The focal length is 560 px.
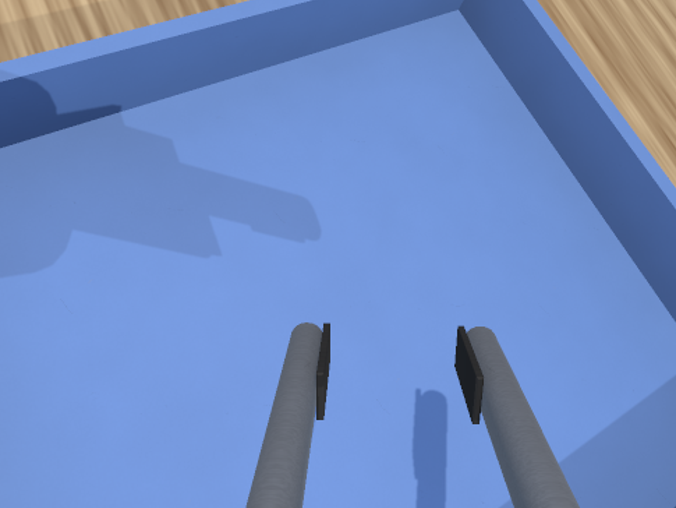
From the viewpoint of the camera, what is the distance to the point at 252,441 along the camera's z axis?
18.9 cm

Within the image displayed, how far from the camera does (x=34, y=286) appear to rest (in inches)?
7.55

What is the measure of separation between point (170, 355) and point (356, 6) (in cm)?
16.0

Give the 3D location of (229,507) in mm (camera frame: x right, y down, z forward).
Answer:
(-35, 81, 181)

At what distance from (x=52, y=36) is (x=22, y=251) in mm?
95

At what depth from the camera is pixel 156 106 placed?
0.739 feet

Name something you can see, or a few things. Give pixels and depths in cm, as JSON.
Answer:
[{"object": "tray", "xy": [357, 205], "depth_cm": 22.9}]

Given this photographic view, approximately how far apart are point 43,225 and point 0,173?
2.6 cm

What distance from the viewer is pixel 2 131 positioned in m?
0.199

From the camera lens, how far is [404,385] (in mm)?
207

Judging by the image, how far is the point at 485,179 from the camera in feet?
0.811

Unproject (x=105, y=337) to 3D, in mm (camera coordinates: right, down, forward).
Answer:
(-79, 28, 191)

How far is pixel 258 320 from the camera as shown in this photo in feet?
0.669

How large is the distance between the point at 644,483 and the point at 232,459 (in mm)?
156

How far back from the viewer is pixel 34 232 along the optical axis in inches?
7.80
